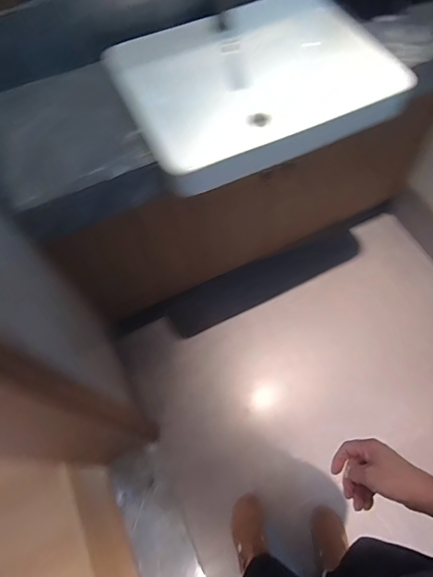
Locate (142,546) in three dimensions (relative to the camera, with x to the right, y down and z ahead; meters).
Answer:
(-0.228, 0.801, 1.244)

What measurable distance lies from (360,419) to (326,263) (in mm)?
628

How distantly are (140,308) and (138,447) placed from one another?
47.9 centimetres

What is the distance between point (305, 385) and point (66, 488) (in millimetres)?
898

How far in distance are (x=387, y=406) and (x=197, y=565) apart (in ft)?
2.77

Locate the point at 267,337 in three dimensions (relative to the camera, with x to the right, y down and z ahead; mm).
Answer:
(206, 198, 1550)

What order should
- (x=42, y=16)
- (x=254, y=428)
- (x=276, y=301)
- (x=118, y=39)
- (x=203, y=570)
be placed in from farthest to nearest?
(x=276, y=301)
(x=254, y=428)
(x=203, y=570)
(x=118, y=39)
(x=42, y=16)

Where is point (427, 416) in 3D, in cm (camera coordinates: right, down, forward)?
(78.5, 47.6, 141.4)

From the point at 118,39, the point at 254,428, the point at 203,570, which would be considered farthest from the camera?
the point at 254,428

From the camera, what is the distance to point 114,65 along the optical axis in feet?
2.95

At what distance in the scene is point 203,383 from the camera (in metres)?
1.48

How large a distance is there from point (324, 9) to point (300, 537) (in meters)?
1.49

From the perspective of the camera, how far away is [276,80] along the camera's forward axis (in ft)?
3.24

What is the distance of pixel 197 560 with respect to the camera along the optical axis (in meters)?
1.21

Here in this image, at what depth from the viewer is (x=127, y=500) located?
4.230 feet

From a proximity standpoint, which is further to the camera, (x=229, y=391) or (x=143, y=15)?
(x=229, y=391)

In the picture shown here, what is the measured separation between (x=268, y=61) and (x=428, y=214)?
0.85 metres

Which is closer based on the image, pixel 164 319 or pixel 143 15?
pixel 143 15

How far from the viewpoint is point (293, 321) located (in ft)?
5.21

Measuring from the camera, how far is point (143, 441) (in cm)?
133.9

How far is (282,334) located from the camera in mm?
1563

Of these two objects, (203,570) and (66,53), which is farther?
(203,570)

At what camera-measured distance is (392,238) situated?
1.54 metres
